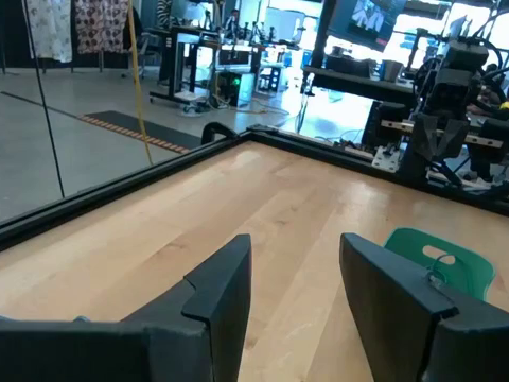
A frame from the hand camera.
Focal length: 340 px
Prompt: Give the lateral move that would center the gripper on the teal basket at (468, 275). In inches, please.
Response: right: 8.1 inches

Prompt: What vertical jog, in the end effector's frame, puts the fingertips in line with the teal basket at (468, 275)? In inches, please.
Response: down: 5.8 inches

